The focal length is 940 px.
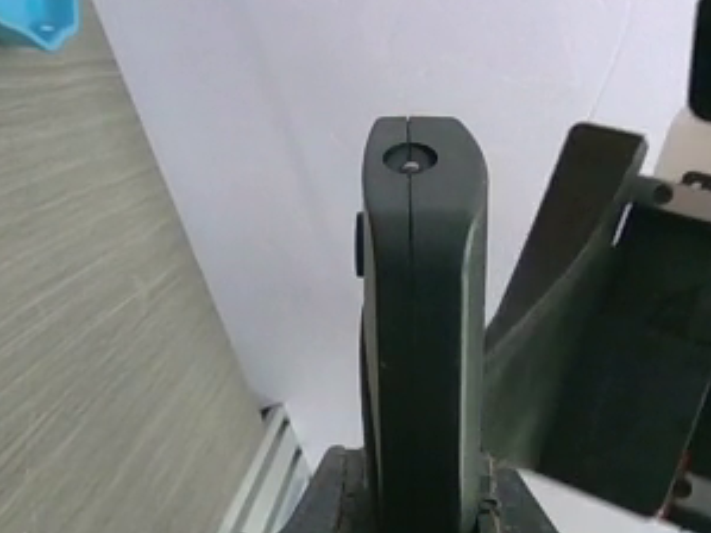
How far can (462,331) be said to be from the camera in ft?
0.312

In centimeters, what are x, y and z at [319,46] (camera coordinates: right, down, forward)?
(-2.5, -16.4, 72.7)

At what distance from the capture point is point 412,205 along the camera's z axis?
9.4cm

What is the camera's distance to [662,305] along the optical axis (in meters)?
0.254

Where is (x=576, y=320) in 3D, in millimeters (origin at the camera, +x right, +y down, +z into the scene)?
(59, 14, 246)

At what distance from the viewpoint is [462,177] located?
0.326 ft

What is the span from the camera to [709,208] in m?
0.256

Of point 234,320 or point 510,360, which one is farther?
point 234,320

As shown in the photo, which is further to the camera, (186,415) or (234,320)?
(234,320)

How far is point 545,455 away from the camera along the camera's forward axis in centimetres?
25.2

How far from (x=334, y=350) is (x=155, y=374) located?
0.224m

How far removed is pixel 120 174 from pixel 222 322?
15.4 centimetres

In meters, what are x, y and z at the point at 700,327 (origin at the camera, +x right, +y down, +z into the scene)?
(0.092, 0.016, 0.242)

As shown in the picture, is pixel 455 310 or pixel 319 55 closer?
pixel 455 310

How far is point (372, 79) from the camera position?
729 mm

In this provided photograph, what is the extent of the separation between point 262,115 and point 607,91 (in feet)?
0.872

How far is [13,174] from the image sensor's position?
0.497 m

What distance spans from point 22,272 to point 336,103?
1.073 feet

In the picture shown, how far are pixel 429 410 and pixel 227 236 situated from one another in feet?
2.211

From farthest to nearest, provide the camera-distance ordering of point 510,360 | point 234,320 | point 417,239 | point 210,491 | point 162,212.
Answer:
1. point 234,320
2. point 162,212
3. point 210,491
4. point 510,360
5. point 417,239

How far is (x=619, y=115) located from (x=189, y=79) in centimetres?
33.1

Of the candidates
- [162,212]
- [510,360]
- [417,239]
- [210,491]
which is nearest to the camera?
[417,239]

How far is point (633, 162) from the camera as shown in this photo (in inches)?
10.05
